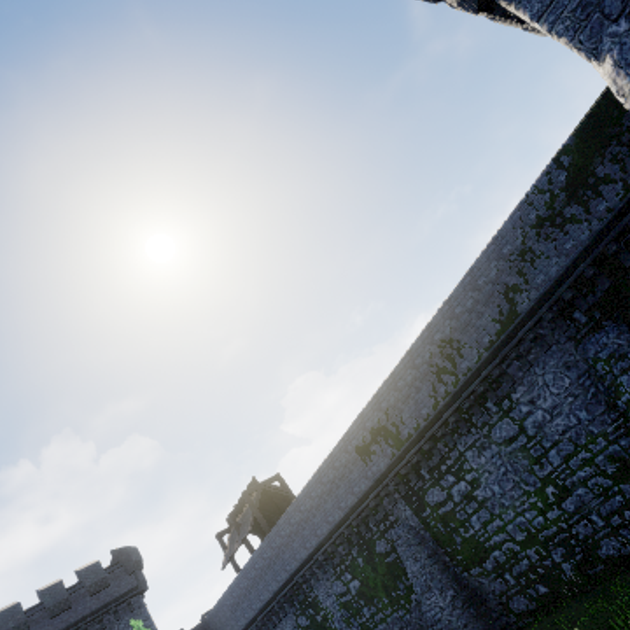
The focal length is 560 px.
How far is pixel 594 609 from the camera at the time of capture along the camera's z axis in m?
15.8

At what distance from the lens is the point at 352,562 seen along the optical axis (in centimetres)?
2914

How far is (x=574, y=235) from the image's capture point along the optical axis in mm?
17117

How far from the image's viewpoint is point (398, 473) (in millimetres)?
25231

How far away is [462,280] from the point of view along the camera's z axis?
20.3 m

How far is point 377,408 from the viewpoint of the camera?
2485 cm

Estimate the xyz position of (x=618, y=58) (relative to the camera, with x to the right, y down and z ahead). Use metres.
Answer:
(7.10, -5.98, 12.69)

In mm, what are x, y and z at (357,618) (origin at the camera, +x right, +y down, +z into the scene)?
(2307, 15766, 29790)

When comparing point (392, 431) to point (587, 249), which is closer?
point (587, 249)

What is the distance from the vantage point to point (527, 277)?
18527 mm

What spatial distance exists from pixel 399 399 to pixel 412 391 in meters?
0.85

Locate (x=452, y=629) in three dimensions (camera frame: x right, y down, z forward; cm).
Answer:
(559, 1262, 2299)

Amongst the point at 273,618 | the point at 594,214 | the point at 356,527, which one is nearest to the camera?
the point at 594,214

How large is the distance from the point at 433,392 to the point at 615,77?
1308cm

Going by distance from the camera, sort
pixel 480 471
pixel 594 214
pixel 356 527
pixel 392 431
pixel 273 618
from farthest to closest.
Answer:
pixel 273 618
pixel 356 527
pixel 392 431
pixel 480 471
pixel 594 214

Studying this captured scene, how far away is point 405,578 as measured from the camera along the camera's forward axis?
26.6 metres

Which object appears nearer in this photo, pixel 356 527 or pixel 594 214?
pixel 594 214

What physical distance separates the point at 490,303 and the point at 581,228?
408 cm

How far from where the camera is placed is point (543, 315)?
18552mm

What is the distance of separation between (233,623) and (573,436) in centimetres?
2959

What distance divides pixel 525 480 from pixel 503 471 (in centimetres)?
90

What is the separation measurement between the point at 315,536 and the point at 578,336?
59.9 ft

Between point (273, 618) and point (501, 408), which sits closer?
point (501, 408)
